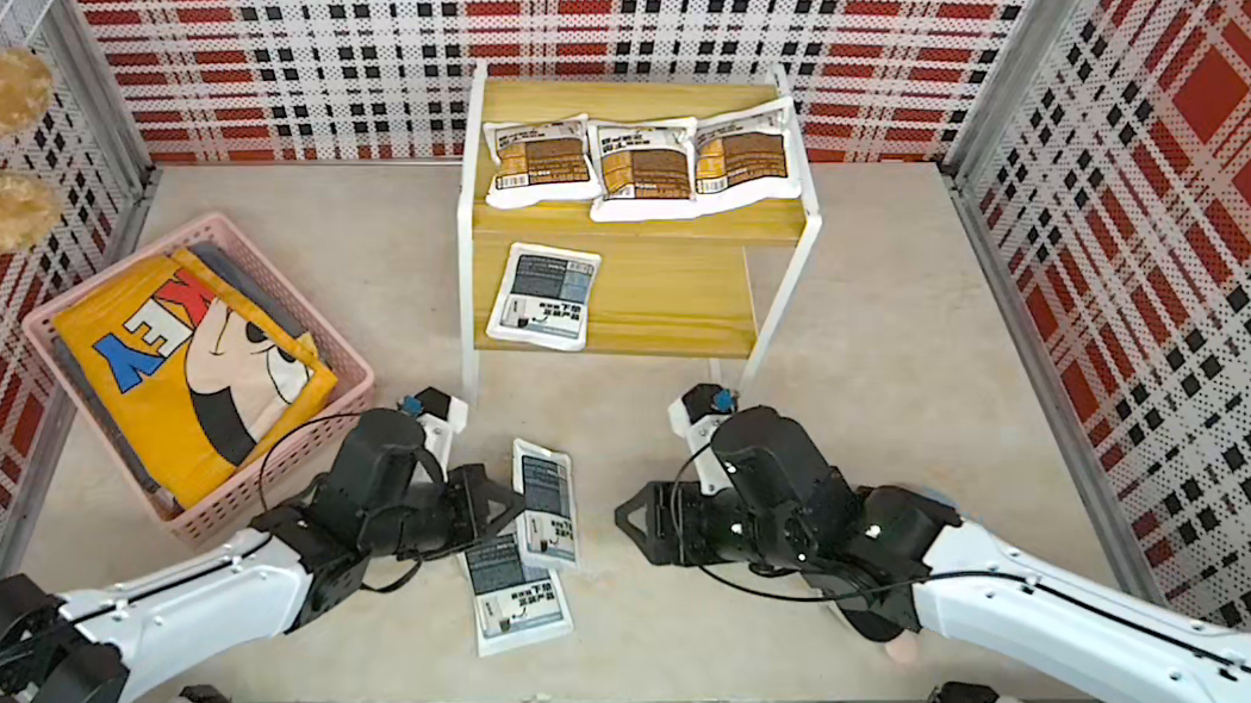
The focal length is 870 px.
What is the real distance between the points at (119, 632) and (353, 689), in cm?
39.5
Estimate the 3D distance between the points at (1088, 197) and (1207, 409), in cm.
27.8
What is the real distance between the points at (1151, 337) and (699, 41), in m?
0.61
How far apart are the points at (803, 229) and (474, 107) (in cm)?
30.4
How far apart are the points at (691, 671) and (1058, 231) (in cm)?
70.8
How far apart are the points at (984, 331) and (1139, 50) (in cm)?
35.4
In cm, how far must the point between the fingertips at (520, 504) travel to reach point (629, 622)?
15.0
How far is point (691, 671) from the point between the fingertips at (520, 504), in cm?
22.1
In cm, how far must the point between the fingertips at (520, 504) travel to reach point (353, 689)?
22.6
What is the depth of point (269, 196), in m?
1.25
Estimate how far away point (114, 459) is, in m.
0.87
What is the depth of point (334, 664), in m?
0.84
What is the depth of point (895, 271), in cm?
112.2
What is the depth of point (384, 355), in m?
1.09
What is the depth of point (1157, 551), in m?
0.92
